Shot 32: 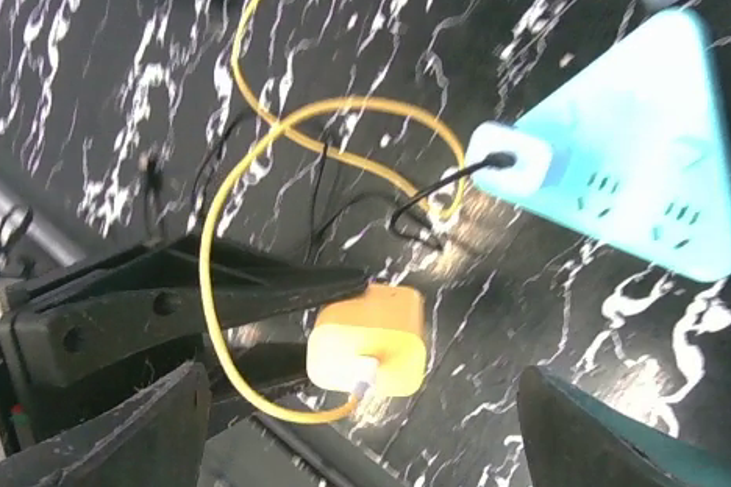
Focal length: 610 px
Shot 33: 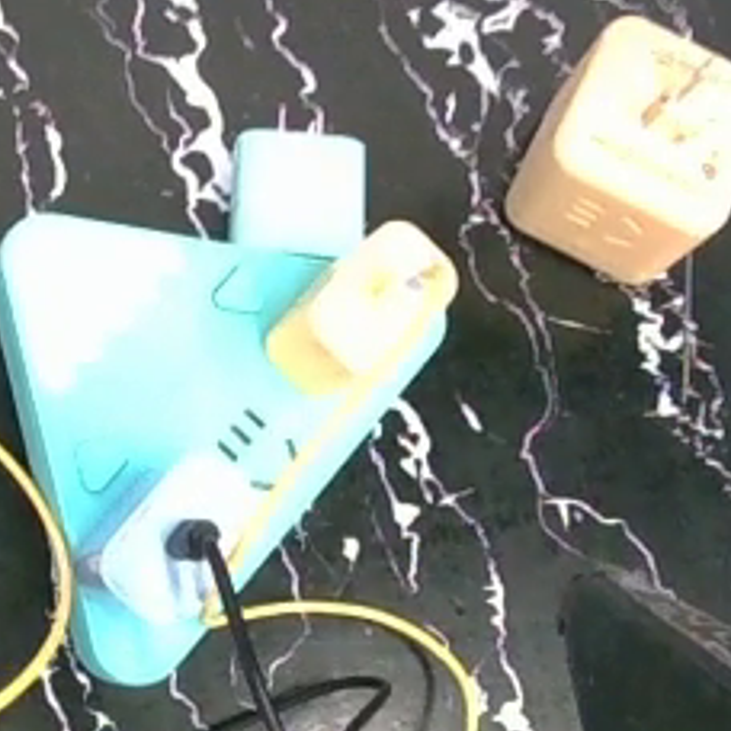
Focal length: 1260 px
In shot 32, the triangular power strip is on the right.
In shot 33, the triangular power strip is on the left.
